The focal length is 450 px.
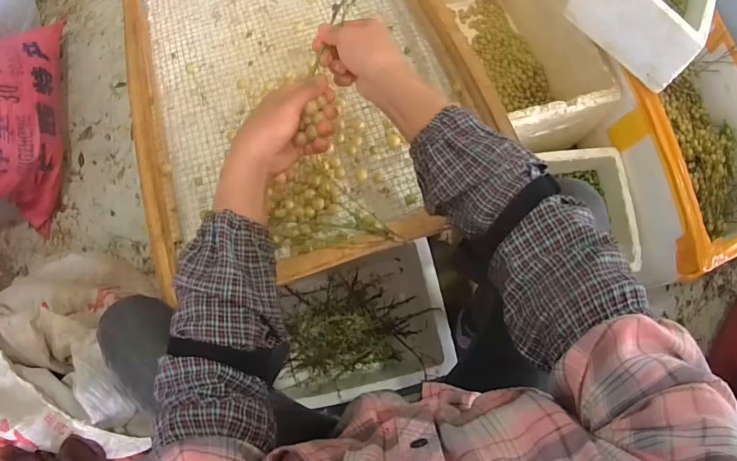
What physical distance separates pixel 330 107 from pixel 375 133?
160 mm

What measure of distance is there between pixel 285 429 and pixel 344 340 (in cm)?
24.8

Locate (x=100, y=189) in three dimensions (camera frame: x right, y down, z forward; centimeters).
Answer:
(-64.5, -8.1, 94.0)

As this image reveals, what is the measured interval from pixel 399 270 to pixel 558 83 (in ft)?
1.912

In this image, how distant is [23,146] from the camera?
28.44 inches

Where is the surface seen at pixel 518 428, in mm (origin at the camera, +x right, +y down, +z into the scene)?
(103, 133, 263)

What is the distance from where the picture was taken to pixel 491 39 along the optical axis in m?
1.022

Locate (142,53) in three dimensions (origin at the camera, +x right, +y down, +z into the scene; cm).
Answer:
(-33.2, -25.7, 56.0)

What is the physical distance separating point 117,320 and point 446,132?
0.372 m

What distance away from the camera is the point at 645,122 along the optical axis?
72.9cm

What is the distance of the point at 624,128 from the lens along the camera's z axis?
31.35 inches

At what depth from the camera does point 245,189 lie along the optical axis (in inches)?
15.17

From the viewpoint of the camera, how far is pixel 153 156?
0.520 m

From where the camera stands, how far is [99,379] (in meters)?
0.482

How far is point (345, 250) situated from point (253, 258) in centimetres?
14.7

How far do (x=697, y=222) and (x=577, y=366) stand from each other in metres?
0.599

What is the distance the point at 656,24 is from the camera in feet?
1.917

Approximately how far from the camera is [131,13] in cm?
56.3
